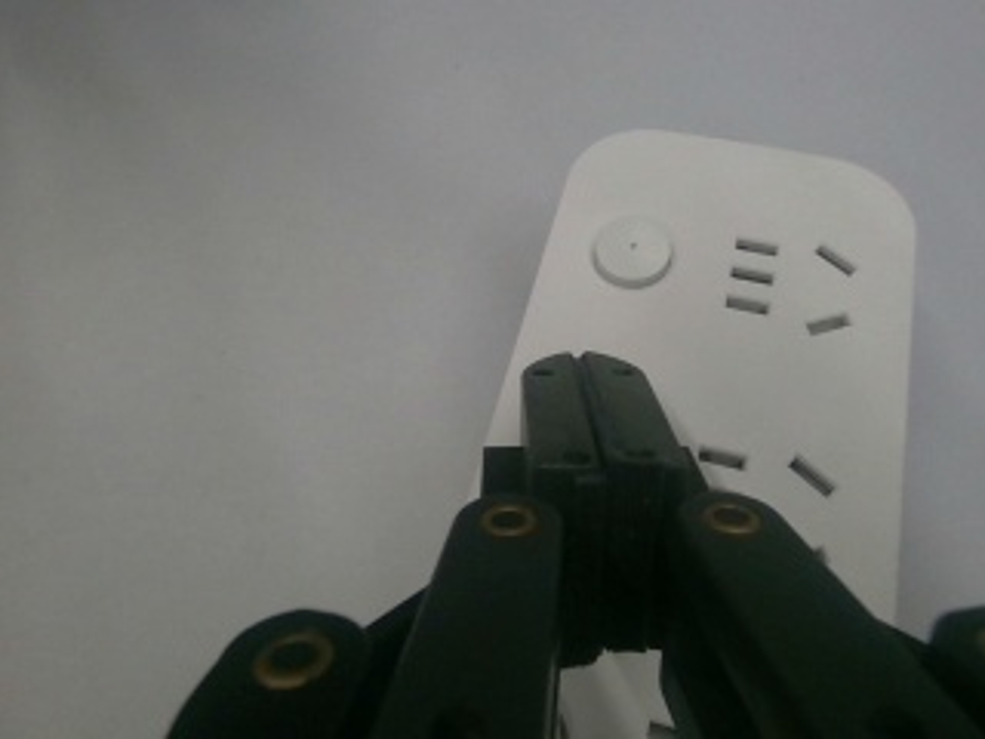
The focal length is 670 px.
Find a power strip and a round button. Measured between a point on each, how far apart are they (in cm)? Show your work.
Power strip: at (724, 275), depth ≈ 12.4 cm
Round button: at (632, 241), depth ≈ 12.7 cm
Gap across the image ≈ 1.8 cm
Depth gap = 12.7 - 12.4 = 0.3 cm
Total distance = sqrt(gap across the image^2 + depth gap^2) = sqrt(1.8^2 + 0.3^2) = 1.8 cm
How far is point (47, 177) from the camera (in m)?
0.190
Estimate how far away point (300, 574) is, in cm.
13.9
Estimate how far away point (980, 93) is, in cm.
18.0
